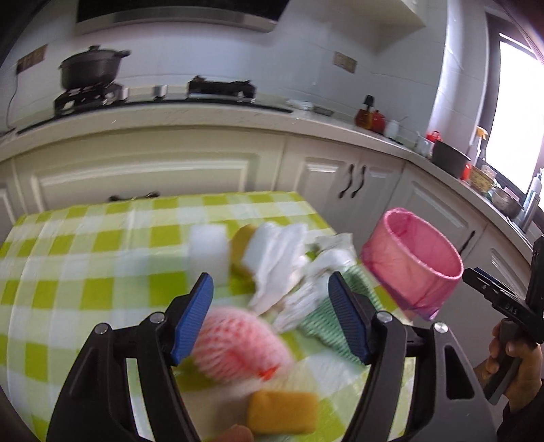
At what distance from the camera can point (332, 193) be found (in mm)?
677

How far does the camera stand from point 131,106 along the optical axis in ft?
0.987

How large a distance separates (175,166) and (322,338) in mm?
435

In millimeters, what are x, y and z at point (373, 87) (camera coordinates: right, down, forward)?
(649, -863, 1001)

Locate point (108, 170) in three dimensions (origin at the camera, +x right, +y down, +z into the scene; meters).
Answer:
(-0.358, -0.119, 0.350)

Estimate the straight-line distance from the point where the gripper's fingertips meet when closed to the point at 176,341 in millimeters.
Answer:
75

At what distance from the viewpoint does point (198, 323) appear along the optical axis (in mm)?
90

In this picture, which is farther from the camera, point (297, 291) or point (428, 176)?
point (428, 176)

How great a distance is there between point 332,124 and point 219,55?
0.649m

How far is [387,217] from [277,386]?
404 millimetres

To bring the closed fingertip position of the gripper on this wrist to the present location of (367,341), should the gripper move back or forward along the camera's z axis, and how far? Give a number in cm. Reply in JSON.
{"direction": "back", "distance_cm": 6.6}

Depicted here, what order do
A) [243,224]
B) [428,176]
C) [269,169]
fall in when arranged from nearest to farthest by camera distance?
[243,224] → [269,169] → [428,176]

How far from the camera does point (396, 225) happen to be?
1.542 feet

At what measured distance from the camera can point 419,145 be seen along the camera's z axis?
2.452ft

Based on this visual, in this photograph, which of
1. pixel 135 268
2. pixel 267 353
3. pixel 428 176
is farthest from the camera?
pixel 428 176

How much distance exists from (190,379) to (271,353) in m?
0.105

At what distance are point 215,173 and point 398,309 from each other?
0.478m

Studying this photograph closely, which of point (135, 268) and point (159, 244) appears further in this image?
point (159, 244)

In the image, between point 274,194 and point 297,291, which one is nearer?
point 297,291

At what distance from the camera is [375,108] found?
1.031 meters

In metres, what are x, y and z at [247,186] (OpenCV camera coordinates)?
(-0.062, -0.097, 0.535)

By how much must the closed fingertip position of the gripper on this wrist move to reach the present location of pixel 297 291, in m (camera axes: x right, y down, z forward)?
(0.032, 0.047, 0.115)

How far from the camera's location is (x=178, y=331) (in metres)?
0.068

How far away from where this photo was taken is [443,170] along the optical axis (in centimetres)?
59.2

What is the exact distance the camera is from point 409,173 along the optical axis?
28.87 inches

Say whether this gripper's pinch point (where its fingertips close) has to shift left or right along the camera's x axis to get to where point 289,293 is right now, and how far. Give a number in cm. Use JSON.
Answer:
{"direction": "right", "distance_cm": 2.3}

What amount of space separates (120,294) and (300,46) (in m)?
1.200
